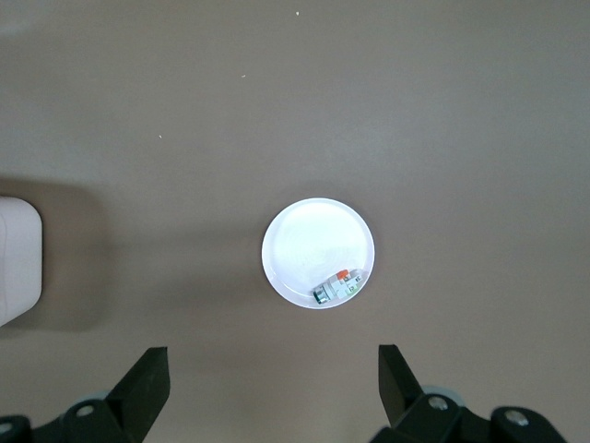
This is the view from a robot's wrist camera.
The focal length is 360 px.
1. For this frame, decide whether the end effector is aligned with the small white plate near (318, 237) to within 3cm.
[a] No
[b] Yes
a
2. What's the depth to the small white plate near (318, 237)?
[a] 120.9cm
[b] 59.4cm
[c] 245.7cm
b
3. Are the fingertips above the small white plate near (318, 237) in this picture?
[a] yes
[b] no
b
